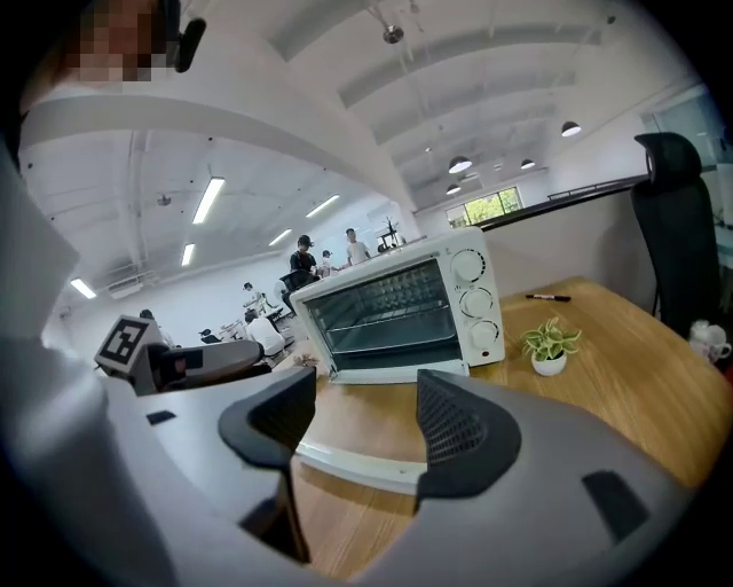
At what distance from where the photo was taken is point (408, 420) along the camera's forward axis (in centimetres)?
25.3

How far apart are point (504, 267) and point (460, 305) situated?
0.361 m

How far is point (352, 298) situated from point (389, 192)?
3.404 m

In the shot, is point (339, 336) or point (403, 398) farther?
point (339, 336)

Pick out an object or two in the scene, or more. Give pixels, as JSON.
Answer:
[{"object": "wire rack", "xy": [383, 315]}]

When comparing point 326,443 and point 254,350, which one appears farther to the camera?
point 326,443

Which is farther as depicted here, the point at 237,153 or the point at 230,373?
the point at 237,153

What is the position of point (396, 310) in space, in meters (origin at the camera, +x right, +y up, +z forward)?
(0.107, -0.083, 0.579)

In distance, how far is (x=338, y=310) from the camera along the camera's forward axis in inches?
20.22

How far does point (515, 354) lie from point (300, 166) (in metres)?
4.329

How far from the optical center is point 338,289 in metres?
0.346

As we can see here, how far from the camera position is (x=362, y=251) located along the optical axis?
3.466m

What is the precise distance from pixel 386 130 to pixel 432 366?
13.823 feet

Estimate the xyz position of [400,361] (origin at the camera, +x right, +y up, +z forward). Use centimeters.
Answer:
(8.1, -17.7, 37.7)

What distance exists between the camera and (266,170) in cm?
275.9

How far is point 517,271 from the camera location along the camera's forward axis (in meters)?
0.448

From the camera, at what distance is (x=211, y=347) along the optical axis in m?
0.115

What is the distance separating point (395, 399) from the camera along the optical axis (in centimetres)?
31.1
